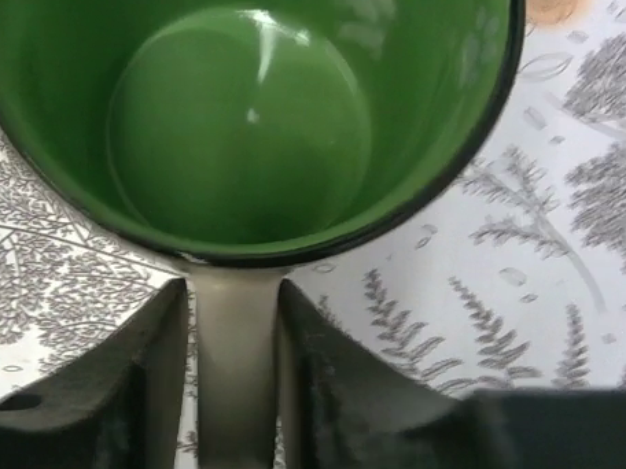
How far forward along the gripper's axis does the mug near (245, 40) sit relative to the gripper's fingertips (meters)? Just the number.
0.059
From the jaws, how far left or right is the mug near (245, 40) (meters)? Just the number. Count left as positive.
-0.004
